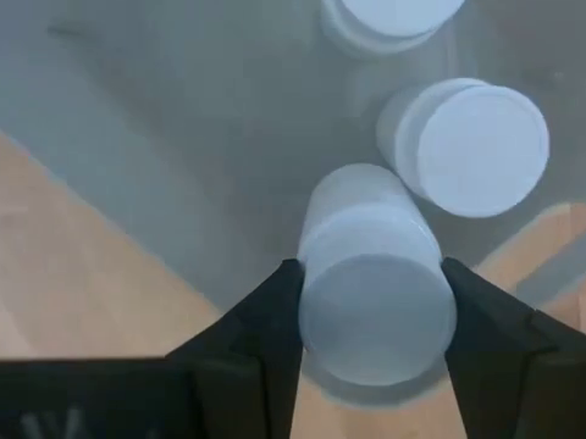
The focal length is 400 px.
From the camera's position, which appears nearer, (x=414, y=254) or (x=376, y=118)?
(x=414, y=254)

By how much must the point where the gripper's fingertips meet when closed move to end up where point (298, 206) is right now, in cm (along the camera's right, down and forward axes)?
(-1.5, -2.4, 5.7)

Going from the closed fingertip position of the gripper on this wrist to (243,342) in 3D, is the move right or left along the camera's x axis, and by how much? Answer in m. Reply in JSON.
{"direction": "left", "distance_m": 0.026}

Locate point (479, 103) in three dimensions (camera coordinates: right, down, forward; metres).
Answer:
(0.050, -0.031, 0.102)

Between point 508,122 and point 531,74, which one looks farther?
point 531,74

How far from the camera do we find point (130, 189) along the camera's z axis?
6.66 inches

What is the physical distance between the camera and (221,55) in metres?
0.152

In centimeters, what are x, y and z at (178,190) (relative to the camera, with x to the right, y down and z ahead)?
(-4.7, -1.2, 16.8)

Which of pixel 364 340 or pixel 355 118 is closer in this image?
pixel 364 340

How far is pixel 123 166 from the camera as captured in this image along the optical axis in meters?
0.166

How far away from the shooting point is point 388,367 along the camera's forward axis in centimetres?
8.7

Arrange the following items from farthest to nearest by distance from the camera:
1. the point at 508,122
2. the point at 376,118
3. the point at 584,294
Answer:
the point at 584,294 > the point at 376,118 > the point at 508,122

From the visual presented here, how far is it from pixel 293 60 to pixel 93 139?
87 millimetres

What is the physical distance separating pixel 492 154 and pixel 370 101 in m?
0.059

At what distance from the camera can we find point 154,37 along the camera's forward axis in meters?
0.152

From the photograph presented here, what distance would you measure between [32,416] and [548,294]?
0.229 m

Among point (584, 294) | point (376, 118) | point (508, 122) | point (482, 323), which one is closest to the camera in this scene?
point (482, 323)

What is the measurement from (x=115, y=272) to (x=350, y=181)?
13.7 centimetres

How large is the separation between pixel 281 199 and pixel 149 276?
8.5 centimetres

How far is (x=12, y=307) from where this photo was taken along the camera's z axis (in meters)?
0.212

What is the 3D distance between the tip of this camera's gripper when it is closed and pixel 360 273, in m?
0.028

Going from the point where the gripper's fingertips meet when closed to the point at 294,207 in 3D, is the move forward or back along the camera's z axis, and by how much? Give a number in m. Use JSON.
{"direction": "forward", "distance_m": 0.058}

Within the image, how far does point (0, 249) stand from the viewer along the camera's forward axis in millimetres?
201

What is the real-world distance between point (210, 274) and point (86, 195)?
0.204 feet

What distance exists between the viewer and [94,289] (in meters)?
0.207

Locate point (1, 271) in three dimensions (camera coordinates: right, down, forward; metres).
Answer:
(-0.144, 0.026, 0.205)

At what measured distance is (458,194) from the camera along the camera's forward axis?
11.0cm
